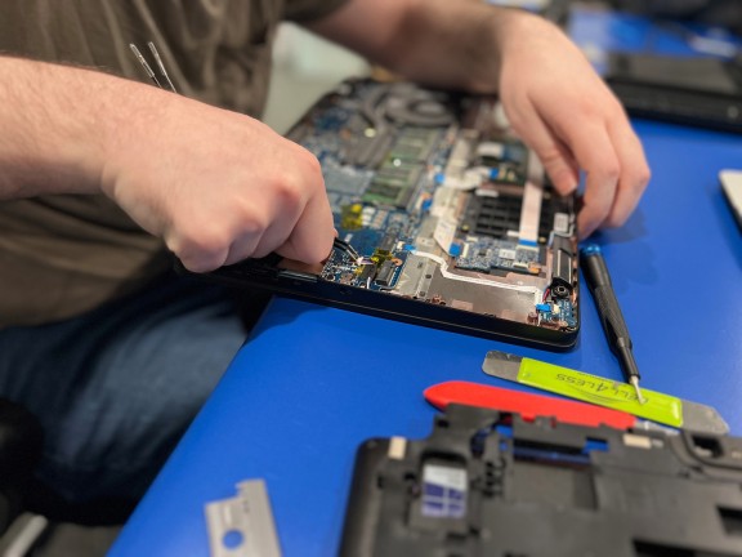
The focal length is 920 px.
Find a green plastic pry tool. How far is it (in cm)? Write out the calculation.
Pixel: (606, 392)
Edges: (485, 359), (727, 426)
Apparent size = √((727 − 485)² + (426 − 359)²) = 251 px
Physical size ≈ 17.3 cm
Distance from the camera = focal length × physical size / apparent size = 920 × 17.3 / 251 = 63.4 cm
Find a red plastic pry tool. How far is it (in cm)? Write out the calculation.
Pixel: (527, 405)
Edges: (427, 390), (635, 420)
Apparent size = √((635 − 427)² + (420 − 390)²) = 210 px
Physical size ≈ 14.1 cm
Distance from the camera = focal length × physical size / apparent size = 920 × 14.1 / 210 = 61.8 cm
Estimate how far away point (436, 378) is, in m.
0.634
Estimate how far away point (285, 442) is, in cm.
58.7
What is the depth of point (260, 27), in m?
0.917
